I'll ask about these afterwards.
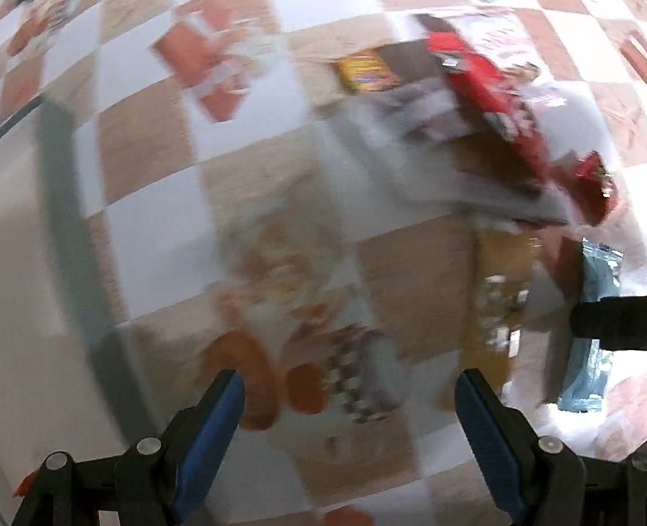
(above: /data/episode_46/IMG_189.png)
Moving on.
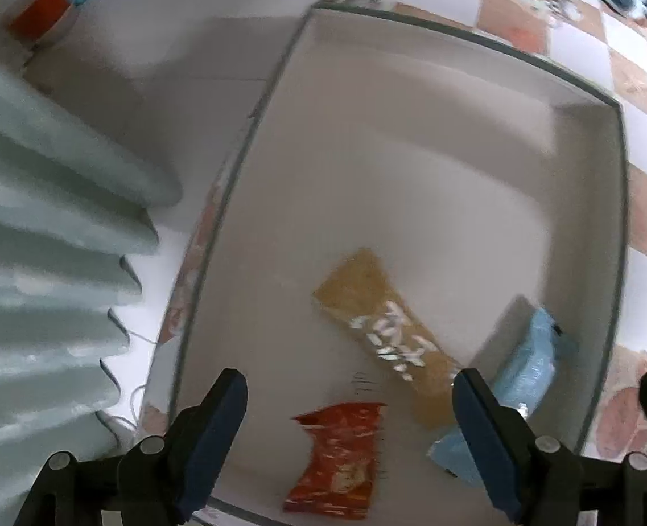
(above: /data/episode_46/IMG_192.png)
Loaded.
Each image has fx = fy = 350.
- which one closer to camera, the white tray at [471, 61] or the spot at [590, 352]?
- Of the white tray at [471, 61] and the spot at [590, 352], the shallower in depth is the spot at [590, 352].
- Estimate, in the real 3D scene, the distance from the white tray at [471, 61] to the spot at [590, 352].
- Measured in 3D, the distance from the white tray at [471, 61] to the spot at [590, 352] is 0.194m.
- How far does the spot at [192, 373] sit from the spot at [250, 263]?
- Taking depth into account, the spot at [250, 263] and the spot at [192, 373] are 0.069m apart.
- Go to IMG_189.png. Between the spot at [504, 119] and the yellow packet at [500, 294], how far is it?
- Between the yellow packet at [500, 294] and the spot at [504, 119], the distance is 0.097m.
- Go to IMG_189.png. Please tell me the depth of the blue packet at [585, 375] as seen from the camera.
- The distance between the lens and the blue packet at [585, 375] is 0.164m.
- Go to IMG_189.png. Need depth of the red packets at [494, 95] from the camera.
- From where the picture was taken, the red packets at [494, 95] are about 0.162m away.
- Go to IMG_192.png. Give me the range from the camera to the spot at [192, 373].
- The z-distance from the camera to the spot at [192, 373] is 0.170m.
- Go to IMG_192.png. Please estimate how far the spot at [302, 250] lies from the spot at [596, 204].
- A straight line from the spot at [302, 250] to the spot at [596, 204] would be 0.191m long.
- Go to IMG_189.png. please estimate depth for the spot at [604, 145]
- The estimated depth of the spot at [604, 145] from the camera is 0.171m.
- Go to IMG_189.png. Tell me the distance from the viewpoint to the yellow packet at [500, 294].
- The distance from the camera to the yellow packet at [500, 294] comes out to 0.172m.
